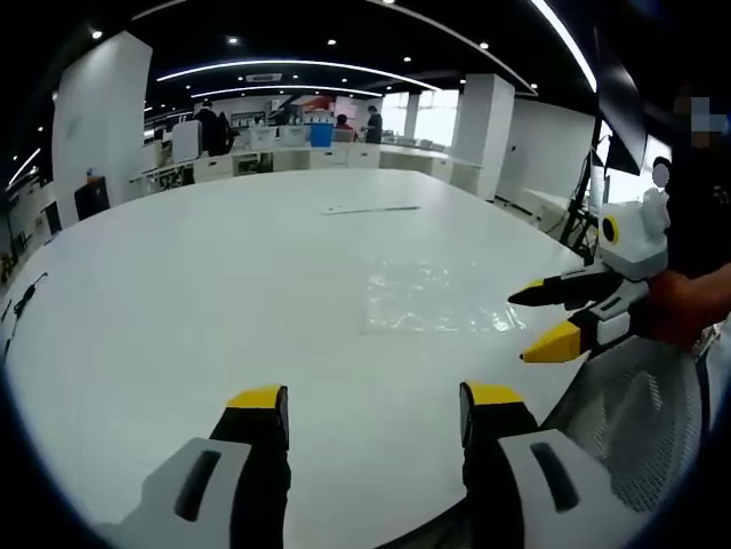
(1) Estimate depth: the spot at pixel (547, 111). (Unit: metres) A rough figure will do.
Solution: 2.7 m.
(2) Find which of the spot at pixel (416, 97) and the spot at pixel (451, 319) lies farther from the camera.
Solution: The spot at pixel (416, 97).
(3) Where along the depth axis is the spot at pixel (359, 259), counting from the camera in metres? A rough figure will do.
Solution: 0.4 m.
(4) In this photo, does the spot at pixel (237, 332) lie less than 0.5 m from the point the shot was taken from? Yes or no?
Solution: Yes.
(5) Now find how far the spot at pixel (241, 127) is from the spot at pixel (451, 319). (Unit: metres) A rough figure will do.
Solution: 6.1 m.
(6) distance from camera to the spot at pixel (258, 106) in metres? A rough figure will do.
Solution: 4.2 m.
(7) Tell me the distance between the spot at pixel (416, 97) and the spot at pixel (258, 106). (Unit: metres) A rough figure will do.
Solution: 3.8 m.
